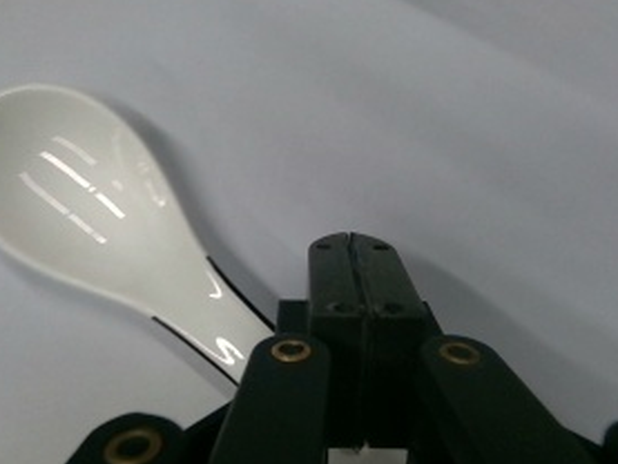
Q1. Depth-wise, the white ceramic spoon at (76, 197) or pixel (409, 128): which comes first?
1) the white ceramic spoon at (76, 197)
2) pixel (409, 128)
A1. 1

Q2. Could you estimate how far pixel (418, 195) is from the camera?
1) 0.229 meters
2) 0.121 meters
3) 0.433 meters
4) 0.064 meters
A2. 2

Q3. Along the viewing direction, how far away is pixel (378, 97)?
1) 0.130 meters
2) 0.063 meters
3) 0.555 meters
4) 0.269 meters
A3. 1

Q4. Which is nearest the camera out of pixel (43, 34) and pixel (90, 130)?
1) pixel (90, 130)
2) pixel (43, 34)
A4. 1

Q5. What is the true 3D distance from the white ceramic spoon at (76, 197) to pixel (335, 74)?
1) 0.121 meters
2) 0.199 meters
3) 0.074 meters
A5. 3

